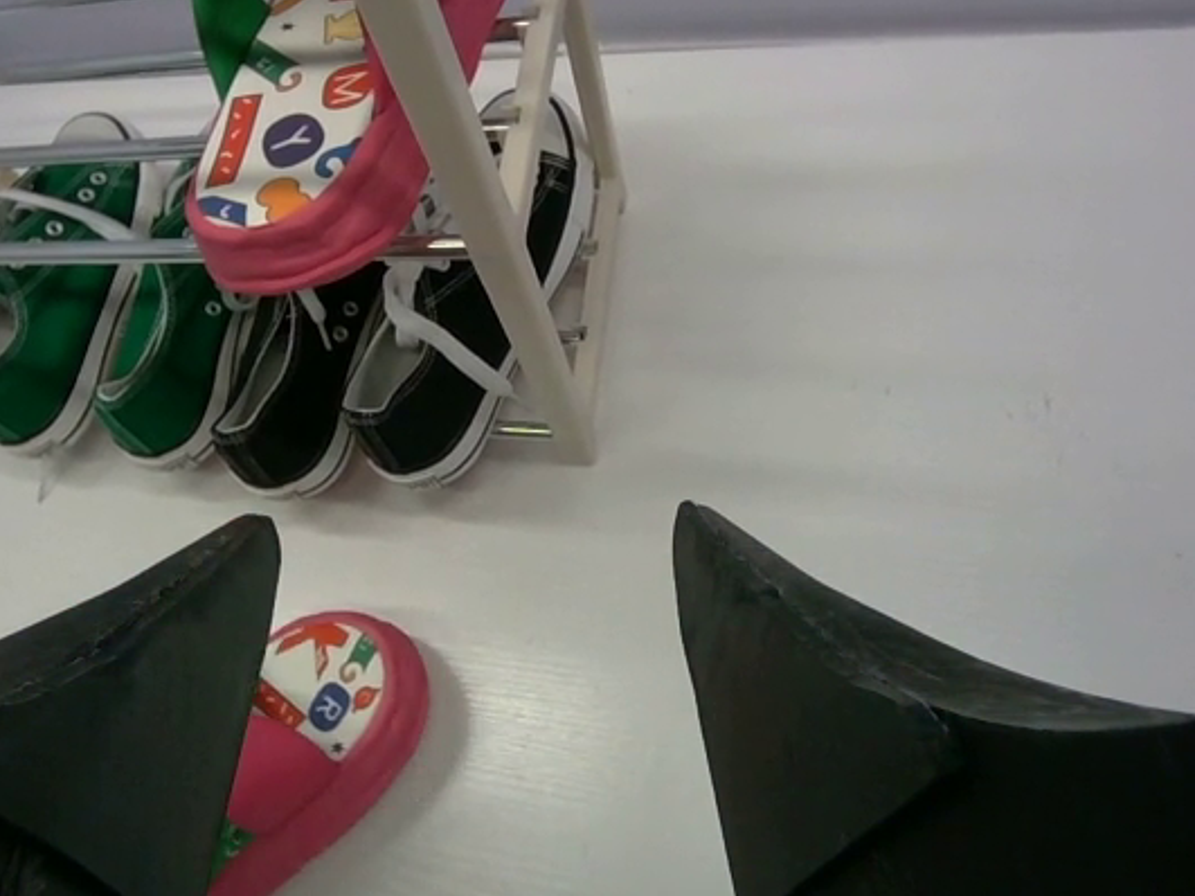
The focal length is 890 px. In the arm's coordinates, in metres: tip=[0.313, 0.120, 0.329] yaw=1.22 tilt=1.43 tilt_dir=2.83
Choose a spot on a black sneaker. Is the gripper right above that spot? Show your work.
Black sneaker: at (426, 392)
Spot straight below the gripper: (662, 797)
Error right in the picture ~ -0.085 m
Error up in the picture ~ 0.172 m
Picture right, in the arm's axes = (cos(yaw), sin(yaw)) = (cos(1.22), sin(1.22)) = (0.344, 0.939)
Picture up, in the arm's axes = (-sin(yaw), cos(yaw)) = (-0.939, 0.344)
Move = error right * picture right + error up * picture up = -0.085 * (0.344, 0.939) + 0.172 * (-0.939, 0.344) = (-0.191, -0.021) m
New position = tip + move = (0.313, 0.120) + (-0.191, -0.021) = (0.122, 0.099) m
Distance to move = sqrt((-0.191)**2 + (-0.021)**2) = 0.192 m
Lined up (within 0.02 m)? 0.192 >= 0.02, so no
